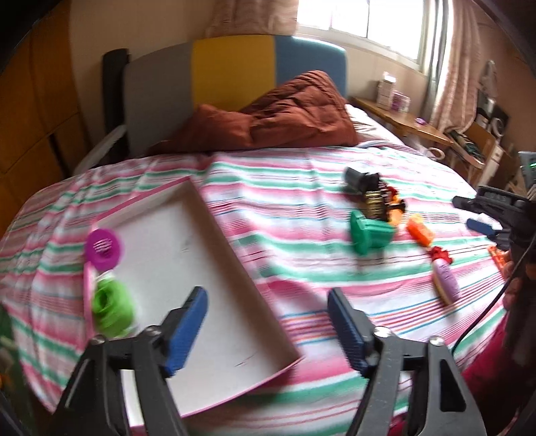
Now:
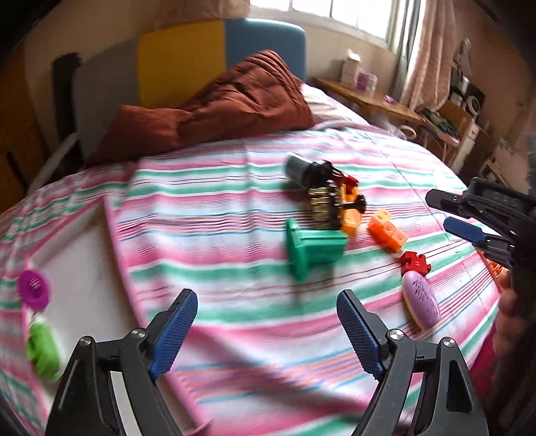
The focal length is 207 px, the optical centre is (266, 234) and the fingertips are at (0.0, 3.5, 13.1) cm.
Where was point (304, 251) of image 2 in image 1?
[368, 233]
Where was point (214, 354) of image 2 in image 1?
[304, 304]
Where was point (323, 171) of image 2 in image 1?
[373, 180]
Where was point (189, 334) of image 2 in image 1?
[285, 288]
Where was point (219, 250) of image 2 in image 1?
[300, 229]
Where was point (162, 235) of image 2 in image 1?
[252, 214]
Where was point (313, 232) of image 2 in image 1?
[373, 221]
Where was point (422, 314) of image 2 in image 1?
[448, 290]
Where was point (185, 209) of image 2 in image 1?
[266, 197]
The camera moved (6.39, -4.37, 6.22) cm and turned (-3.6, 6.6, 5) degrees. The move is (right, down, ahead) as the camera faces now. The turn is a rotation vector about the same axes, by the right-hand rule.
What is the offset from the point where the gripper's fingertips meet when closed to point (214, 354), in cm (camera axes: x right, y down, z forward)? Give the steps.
In image 1: (304, 304)
Lens distortion: too large to triangulate
Estimated depth ~ 14.6 cm
Right of the camera ~ -4.3 cm
Down from the camera ~ 9.8 cm
Offset = (right, down, depth) - fingertips = (-4.3, 9.8, 14.6) - (0.0, 3.5, 13.1) = (-4.3, 6.3, 1.5) cm
Between the fingers? no
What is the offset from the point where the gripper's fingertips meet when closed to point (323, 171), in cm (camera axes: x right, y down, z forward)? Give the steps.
In image 1: (373, 180)
Lens distortion: too large to triangulate
Estimated depth ~ 27.0 cm
Right of the camera ~ 7.9 cm
Down from the camera ~ -8.8 cm
Offset = (right, down, depth) - fingertips = (7.9, -8.8, 27.0) - (0.0, 3.5, 13.1) = (7.9, -12.3, 13.9) cm
Between the fingers? no
